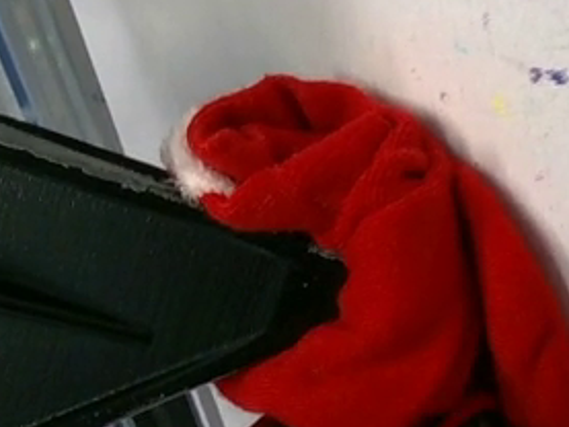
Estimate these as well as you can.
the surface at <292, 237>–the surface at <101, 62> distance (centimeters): 14.1
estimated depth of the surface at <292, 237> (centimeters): 12.9
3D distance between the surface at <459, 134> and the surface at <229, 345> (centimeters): 5.0
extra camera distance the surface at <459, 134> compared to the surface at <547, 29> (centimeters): 2.3
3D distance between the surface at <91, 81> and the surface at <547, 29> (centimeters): 18.9
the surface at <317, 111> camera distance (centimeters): 13.8
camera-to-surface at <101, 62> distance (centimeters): 25.1
